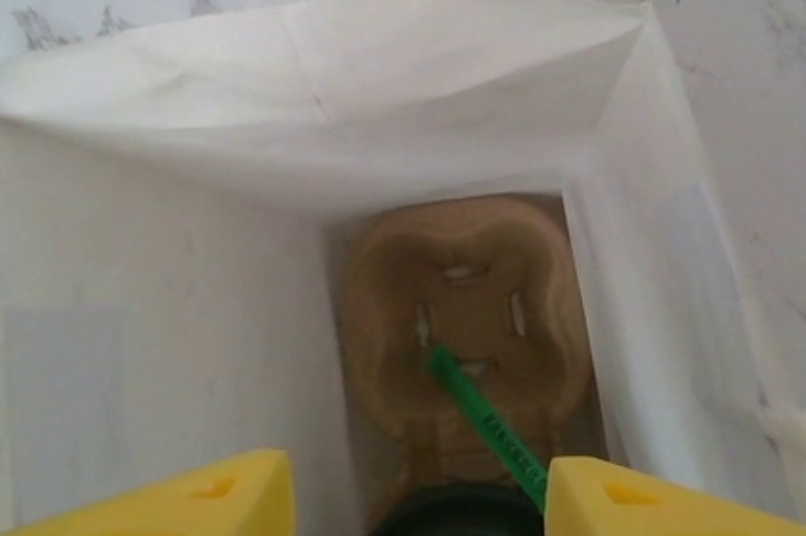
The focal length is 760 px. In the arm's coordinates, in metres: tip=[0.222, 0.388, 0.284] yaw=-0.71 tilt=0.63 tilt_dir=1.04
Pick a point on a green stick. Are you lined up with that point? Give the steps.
Green stick: at (486, 428)
Where the gripper would land if lowered vertically: (496, 367)
Offset right in the picture ≈ -0.001 m
Offset up in the picture ≈ -0.020 m
Picture right, in the arm's axes = (cos(yaw), sin(yaw)) = (cos(-0.71), sin(-0.71)) = (0.758, -0.652)
Picture up, in the arm's axes = (-sin(yaw), cos(yaw)) = (0.652, 0.758)
Move = offset right * picture right + offset up * picture up = -0.001 * (0.758, -0.652) + (-0.020) * (0.652, 0.758) = (-0.014, -0.015) m
New position = tip + move = (0.222, 0.388) + (-0.014, -0.015) = (0.208, 0.373) m
Distance to move = sqrt((-0.014)^2 + (-0.015)^2) = 0.021 m
Lined up (within 0.02 m)? 0.021 >= 0.02, so no
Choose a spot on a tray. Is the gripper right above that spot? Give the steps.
Tray: at (474, 309)
Where the gripper would land if lowered vertically: (496, 367)
Offset right in the picture ≈ -0.010 m
Offset up in the picture ≈ 0.027 m
Picture right, in the arm's axes = (cos(yaw), sin(yaw)) = (cos(-0.71), sin(-0.71)) = (0.758, -0.652)
Picture up, in the arm's axes = (-sin(yaw), cos(yaw)) = (0.652, 0.758)
Move = offset right * picture right + offset up * picture up = -0.010 * (0.758, -0.652) + 0.027 * (0.652, 0.758) = (0.010, 0.027) m
New position = tip + move = (0.222, 0.388) + (0.010, 0.027) = (0.232, 0.415) m
Distance to move = sqrt(0.010^2 + 0.027^2) = 0.029 m
Lined up (within 0.02 m)? 0.029 >= 0.02, so no
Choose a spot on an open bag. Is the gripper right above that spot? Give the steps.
Open bag: at (302, 61)
Where the gripper would land if lowered vertically: (496, 367)
Offset right in the picture ≈ -0.022 m
Offset up in the picture ≈ 0.063 m
Picture right, in the arm's axes = (cos(yaw), sin(yaw)) = (cos(-0.71), sin(-0.71)) = (0.758, -0.652)
Picture up, in the arm's axes = (-sin(yaw), cos(yaw)) = (0.652, 0.758)
Move = offset right * picture right + offset up * picture up = -0.022 * (0.758, -0.652) + 0.063 * (0.652, 0.758) = (0.024, 0.062) m
New position = tip + move = (0.222, 0.388) + (0.024, 0.062) = (0.246, 0.450) m
Distance to move = sqrt(0.024^2 + 0.062^2) = 0.066 m
Lined up (within 0.02 m)? 0.066 >= 0.02, so no
